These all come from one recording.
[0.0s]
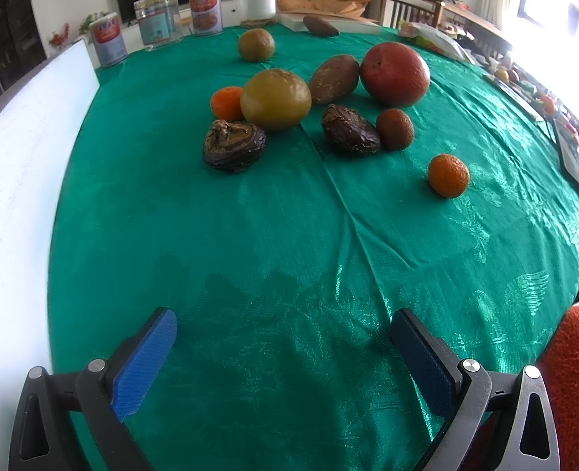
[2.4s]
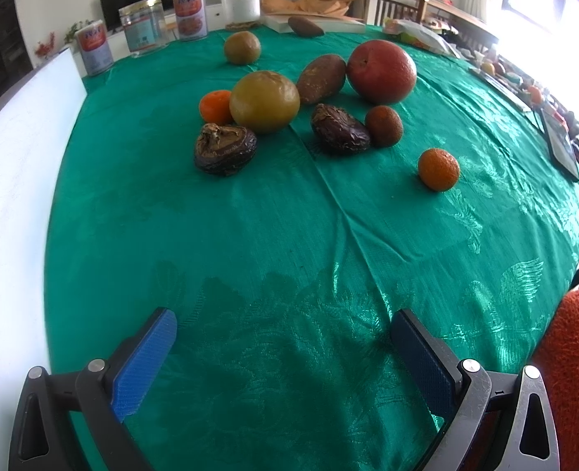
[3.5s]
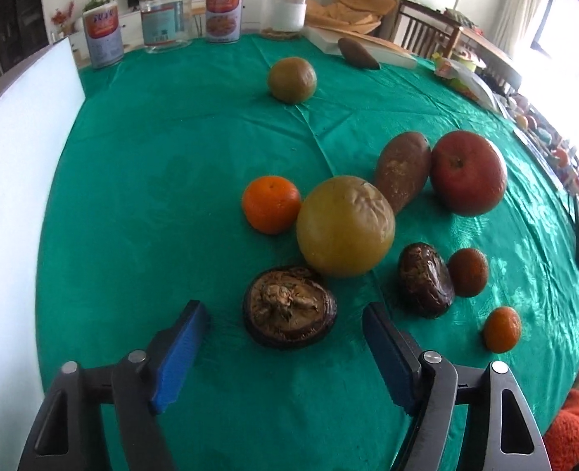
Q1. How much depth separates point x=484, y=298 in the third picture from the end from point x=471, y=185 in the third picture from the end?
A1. 4.8 cm

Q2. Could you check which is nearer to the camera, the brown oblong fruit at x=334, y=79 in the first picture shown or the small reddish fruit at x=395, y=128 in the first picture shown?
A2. the small reddish fruit

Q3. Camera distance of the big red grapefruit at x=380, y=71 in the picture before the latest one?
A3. 18.0 cm

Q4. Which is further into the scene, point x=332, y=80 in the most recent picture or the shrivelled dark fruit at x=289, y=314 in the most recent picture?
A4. point x=332, y=80 in the most recent picture

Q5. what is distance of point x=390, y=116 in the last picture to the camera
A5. 24.9 cm

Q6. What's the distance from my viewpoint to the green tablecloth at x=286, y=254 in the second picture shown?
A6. 13.1 cm

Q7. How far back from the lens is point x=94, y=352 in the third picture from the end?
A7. 9.5 cm

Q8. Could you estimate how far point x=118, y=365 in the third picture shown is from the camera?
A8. 6.1 cm

